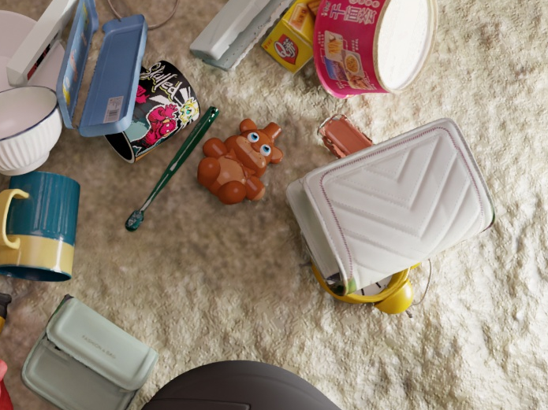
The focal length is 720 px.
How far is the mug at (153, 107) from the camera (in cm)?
85.5
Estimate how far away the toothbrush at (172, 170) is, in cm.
86.9
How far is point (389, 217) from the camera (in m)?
0.766
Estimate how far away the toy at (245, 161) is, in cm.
86.5
